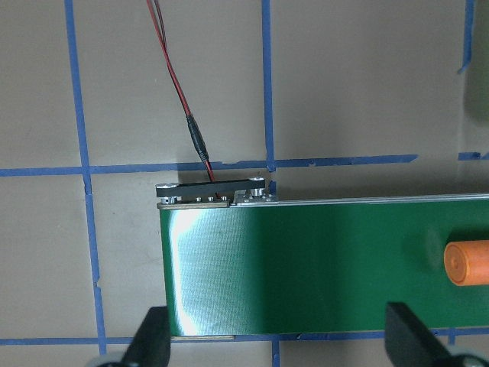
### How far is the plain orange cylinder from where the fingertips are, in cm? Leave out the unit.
29.6

